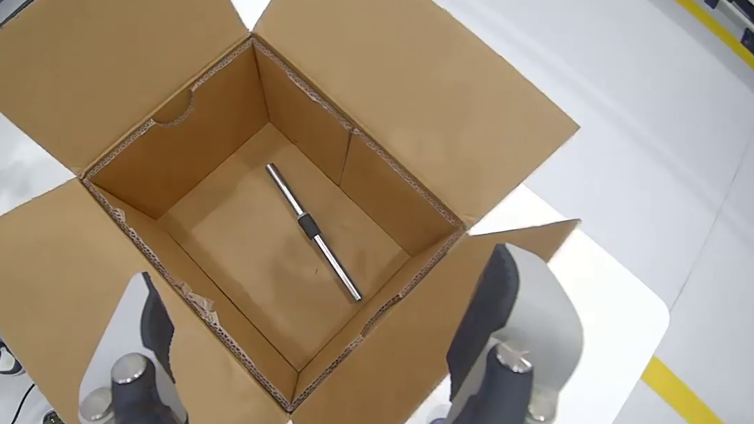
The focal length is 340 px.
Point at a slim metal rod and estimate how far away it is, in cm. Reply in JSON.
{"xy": [306, 220], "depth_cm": 45.3}
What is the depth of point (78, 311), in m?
0.267
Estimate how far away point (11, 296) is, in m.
0.258
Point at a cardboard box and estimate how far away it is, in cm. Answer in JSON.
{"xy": [398, 128], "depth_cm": 31.1}
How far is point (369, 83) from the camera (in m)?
0.315
